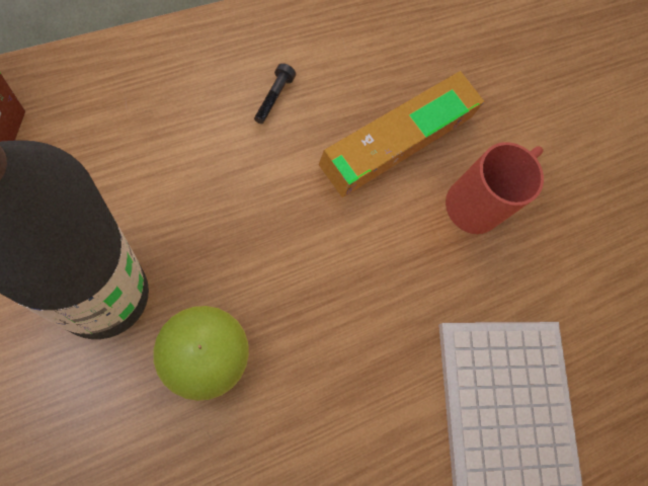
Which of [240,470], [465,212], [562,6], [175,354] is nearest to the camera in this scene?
[175,354]

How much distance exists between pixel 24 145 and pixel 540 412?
1.662 ft

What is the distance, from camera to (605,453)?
58.6 cm

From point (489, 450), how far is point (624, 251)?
0.287m

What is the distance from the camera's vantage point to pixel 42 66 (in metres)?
0.608

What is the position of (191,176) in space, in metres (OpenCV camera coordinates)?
(-0.137, -0.069, 0.600)

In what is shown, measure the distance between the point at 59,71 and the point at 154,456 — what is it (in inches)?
15.83

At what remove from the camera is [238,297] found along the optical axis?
0.571 m

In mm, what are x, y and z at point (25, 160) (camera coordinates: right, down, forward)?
(-151, -42, 295)

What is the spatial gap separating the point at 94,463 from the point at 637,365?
0.556 m

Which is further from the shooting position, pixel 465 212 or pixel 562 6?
pixel 562 6

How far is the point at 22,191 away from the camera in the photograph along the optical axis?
11.37 inches

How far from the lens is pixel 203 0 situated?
111.3 cm

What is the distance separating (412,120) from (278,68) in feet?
0.514

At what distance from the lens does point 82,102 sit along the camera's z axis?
1.980 feet

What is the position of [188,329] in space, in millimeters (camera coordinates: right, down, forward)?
(-113, 72, 484)

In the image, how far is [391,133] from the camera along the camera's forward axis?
1.997 ft

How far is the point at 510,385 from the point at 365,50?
410mm

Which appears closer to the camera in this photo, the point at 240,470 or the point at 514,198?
the point at 240,470

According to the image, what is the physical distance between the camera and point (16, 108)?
0.569 metres

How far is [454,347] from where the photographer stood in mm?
578

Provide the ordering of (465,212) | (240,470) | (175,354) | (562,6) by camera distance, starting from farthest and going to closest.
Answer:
(562,6), (465,212), (240,470), (175,354)
